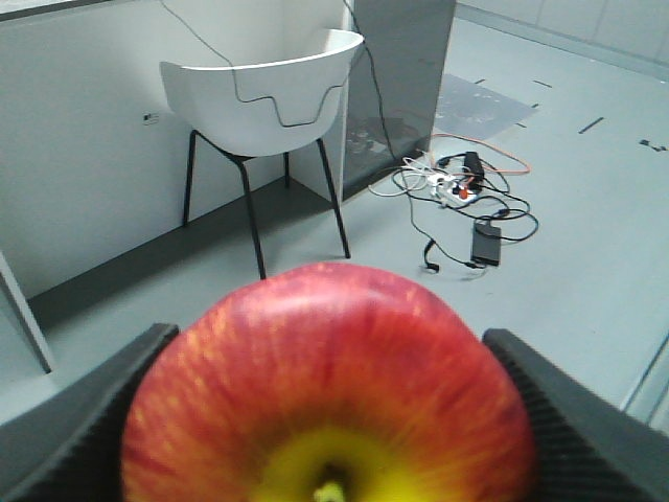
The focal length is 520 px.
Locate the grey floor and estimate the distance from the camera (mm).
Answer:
[586,210], 2142 mm

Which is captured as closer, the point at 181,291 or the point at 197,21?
the point at 197,21

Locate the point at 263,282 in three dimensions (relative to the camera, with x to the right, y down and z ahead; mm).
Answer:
(-14, 10, 104)

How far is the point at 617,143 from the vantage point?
2.580m

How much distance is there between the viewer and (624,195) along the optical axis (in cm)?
223.7

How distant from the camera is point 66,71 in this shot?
1391 millimetres

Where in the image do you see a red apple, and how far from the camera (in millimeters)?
(335, 387), 86 millimeters

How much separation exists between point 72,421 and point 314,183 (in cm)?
207.5

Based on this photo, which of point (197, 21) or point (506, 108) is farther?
point (506, 108)

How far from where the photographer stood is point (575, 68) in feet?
10.855

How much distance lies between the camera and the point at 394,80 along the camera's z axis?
197.8 centimetres

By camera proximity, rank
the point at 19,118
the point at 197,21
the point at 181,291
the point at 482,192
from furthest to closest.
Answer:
the point at 482,192 > the point at 181,291 > the point at 197,21 > the point at 19,118

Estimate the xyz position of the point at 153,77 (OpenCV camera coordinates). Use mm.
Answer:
(-546, -478, 1579)

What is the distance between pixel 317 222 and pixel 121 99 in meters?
0.824

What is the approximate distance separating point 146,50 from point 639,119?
2.530 meters

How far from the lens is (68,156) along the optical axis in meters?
1.524

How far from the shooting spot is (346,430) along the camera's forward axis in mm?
86

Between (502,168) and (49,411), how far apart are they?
2.456m

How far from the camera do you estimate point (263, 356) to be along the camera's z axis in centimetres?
8.8
